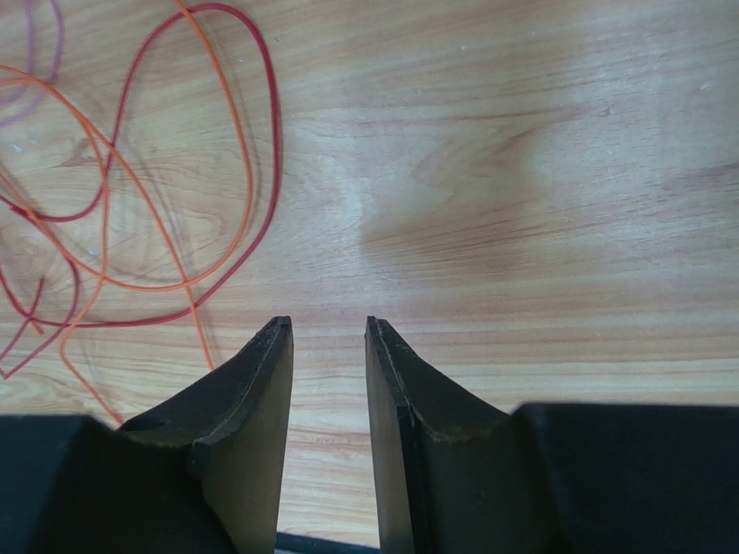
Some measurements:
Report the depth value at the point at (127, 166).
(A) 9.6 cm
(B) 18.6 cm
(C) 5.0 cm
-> B
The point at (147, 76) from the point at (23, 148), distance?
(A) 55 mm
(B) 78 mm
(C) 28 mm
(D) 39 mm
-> B
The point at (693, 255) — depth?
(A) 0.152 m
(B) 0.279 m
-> A
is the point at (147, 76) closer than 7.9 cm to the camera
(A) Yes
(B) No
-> B
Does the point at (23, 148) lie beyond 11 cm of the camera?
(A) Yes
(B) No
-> A
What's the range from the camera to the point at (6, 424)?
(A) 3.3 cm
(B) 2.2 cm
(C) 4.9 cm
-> A
